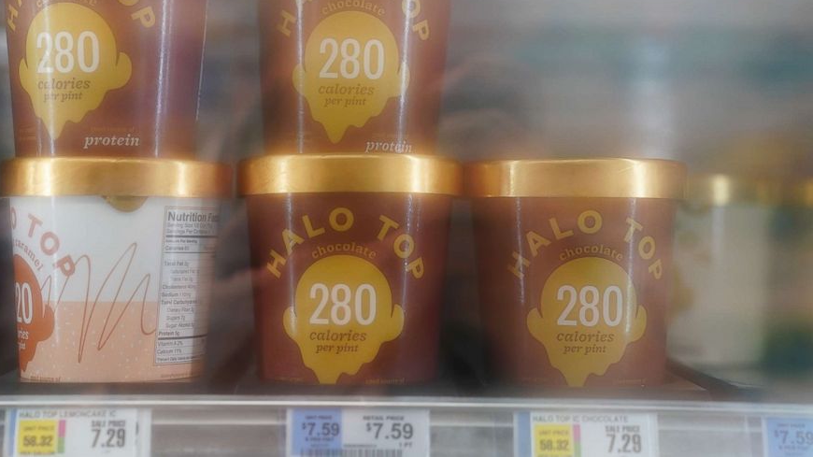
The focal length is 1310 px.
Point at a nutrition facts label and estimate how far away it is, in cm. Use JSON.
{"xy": [184, 283], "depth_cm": 55.7}
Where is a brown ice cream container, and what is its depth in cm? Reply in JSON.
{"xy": [104, 27], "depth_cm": 55.2}
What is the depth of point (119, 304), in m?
0.544
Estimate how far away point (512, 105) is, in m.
0.690
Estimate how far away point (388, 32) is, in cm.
56.2
